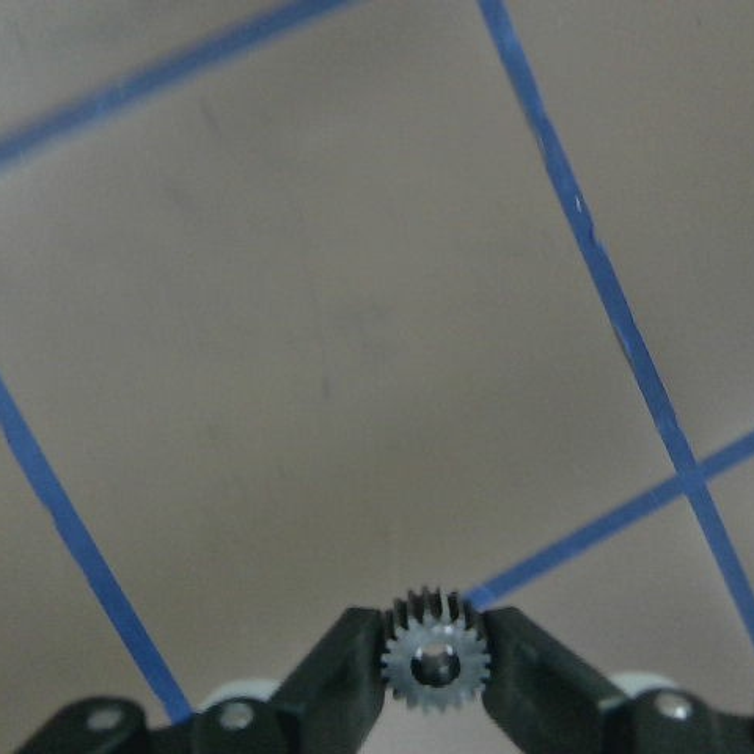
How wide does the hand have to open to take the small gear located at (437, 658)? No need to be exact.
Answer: About 19 mm
